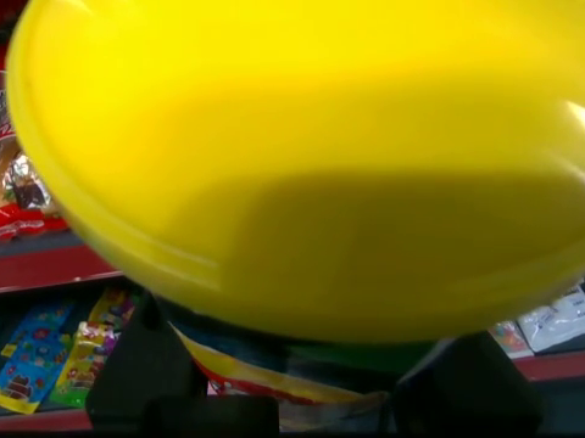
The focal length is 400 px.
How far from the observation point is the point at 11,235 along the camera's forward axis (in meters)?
0.432

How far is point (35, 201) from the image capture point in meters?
0.416

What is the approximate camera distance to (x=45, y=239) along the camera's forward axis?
42.3 cm

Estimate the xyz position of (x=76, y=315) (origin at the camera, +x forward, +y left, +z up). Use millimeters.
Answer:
(815, 466, -210)

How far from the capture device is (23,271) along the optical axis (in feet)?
1.375

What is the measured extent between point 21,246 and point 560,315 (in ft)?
2.708

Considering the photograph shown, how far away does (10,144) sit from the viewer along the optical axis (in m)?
0.434

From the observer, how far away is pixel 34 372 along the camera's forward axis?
74.2 cm

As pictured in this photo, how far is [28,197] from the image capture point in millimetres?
418

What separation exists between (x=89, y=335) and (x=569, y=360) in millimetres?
882

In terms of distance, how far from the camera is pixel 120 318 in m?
0.800

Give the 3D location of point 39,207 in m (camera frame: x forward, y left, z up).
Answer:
(0.416, 0.280, 0.013)

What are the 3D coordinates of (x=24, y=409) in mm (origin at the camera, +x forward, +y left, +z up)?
(701, 507, -362)

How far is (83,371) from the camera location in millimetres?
729
